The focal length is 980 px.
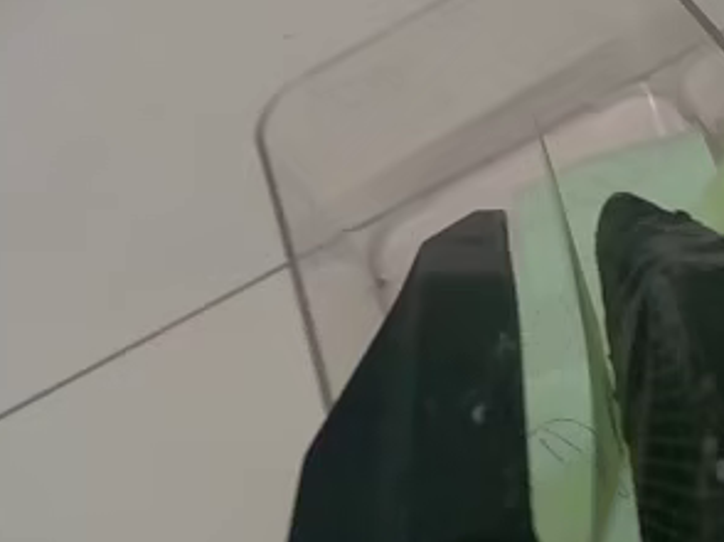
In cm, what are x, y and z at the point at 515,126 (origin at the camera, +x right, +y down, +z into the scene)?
(4.2, -4.0, 26.3)

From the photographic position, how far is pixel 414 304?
0.251 feet

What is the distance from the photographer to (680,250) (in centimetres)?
7.7

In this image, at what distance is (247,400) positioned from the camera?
0.841 feet

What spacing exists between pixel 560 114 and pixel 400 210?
0.167ft

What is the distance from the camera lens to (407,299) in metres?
0.078

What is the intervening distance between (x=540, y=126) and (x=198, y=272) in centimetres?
10.9

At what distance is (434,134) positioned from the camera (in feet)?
0.903

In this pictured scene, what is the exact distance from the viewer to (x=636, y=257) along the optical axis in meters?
0.080

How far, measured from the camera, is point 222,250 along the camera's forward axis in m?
0.294

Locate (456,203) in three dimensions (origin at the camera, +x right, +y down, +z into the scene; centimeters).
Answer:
(2.5, -1.8, 25.7)

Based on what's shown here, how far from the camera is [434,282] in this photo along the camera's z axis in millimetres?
78

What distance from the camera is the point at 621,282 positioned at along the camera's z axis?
0.083m

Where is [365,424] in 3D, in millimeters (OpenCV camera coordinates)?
(0, 11, 69)

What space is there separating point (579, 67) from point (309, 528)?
0.221 meters

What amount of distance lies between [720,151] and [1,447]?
0.699 feet
